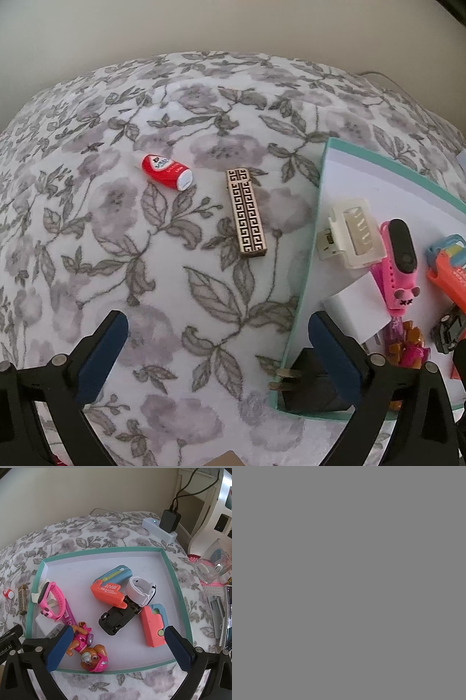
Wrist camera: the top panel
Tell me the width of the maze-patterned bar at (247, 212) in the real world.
It's about 0.8 in across.
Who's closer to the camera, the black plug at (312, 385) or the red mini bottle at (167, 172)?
The black plug is nearer.
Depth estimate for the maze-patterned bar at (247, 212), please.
Maybe 6.9 in.
